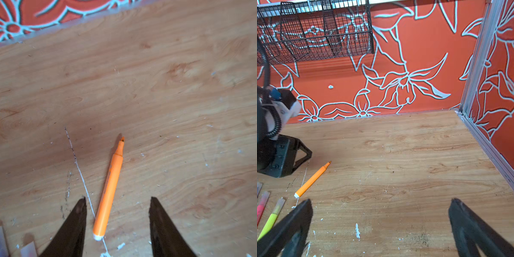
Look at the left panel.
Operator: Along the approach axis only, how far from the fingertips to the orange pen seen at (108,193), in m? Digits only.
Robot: 0.069
